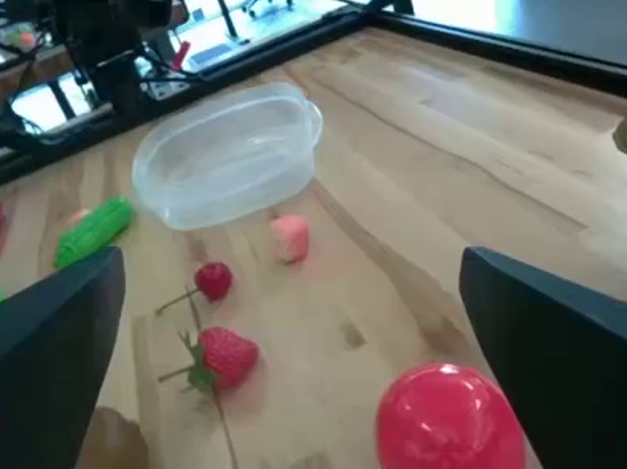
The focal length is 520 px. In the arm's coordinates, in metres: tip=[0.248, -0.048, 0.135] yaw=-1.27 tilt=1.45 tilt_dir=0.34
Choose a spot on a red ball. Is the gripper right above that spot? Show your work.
Red ball: pixel (449, 428)
Where the gripper would land: below the image
Error right in the image ≈ 0.022 m
Error up in the image ≈ 0.032 m
Image right, in the arm's axes = (cos(yaw), sin(yaw)) = (cos(-1.27), sin(-1.27)) = (0.296, -0.955)
Image up, in the arm's axes = (-sin(yaw), cos(yaw)) = (0.955, 0.296)
Move = error right * image right + error up * image up = 0.022 * (0.296, -0.955) + 0.032 * (0.955, 0.296) = (0.037, -0.012) m
New position = tip + move = (0.248, -0.048) + (0.037, -0.012) = (0.285, -0.060) m
Distance to move = sqrt(0.037^2 + (-0.012)^2) = 0.039 m
Lined up (within 0.02 m)? 0.039 >= 0.02, so no
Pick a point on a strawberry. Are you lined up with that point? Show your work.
Strawberry: pixel (223, 352)
Where the gripper would land: below the image
Error right in the image ≈ -0.074 m
Error up in the image ≈ 0.114 m
Image right, in the arm's axes = (cos(yaw), sin(yaw)) = (cos(-1.27), sin(-1.27)) = (0.296, -0.955)
Image up, in the arm's axes = (-sin(yaw), cos(yaw)) = (0.955, 0.296)
Move = error right * image right + error up * image up = -0.074 * (0.296, -0.955) + 0.114 * (0.955, 0.296) = (0.087, 0.104) m
New position = tip + move = (0.248, -0.048) + (0.087, 0.104) = (0.335, 0.056) m
Distance to move = sqrt(0.087^2 + 0.104^2) = 0.136 m
Lined up (within 0.02 m)? 0.136 >= 0.02, so no
